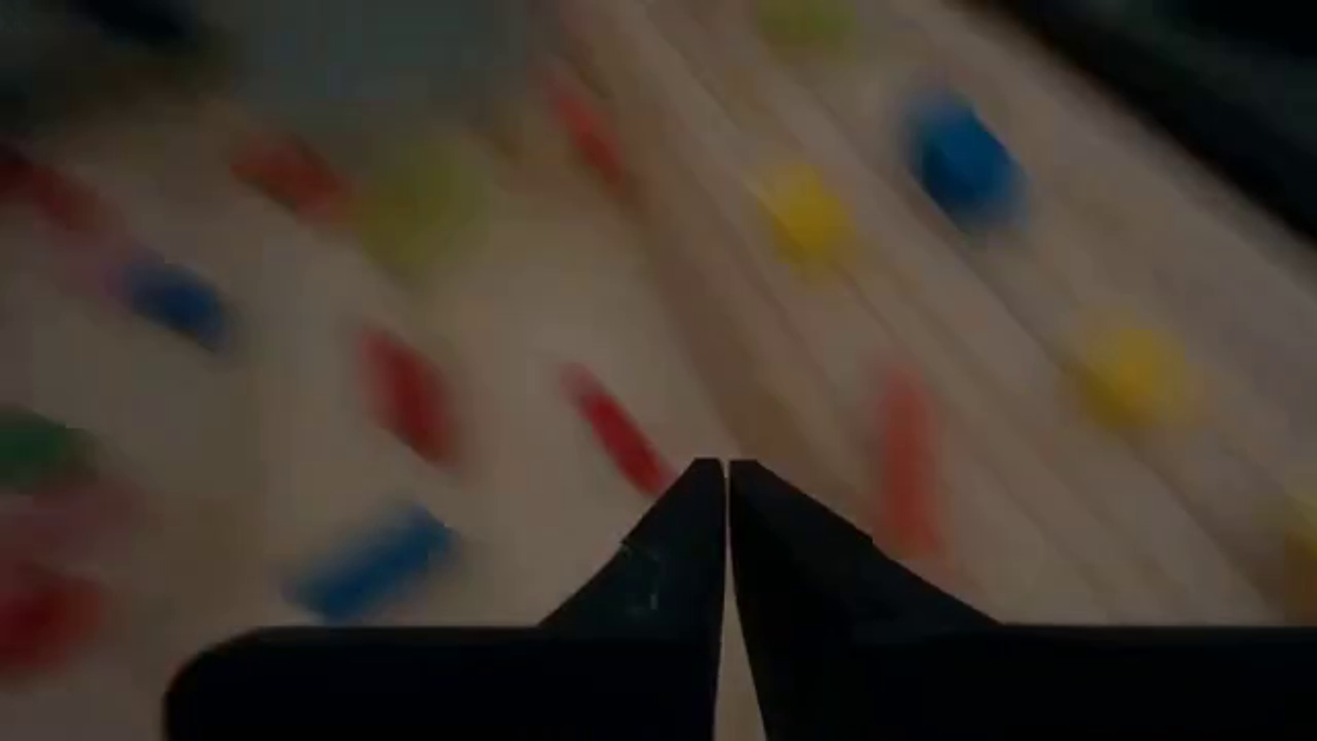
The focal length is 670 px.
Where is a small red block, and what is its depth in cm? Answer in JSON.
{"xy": [408, 394], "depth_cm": 33.1}
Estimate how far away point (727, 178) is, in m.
0.36
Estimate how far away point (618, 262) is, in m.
0.35
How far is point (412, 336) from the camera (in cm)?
34.8
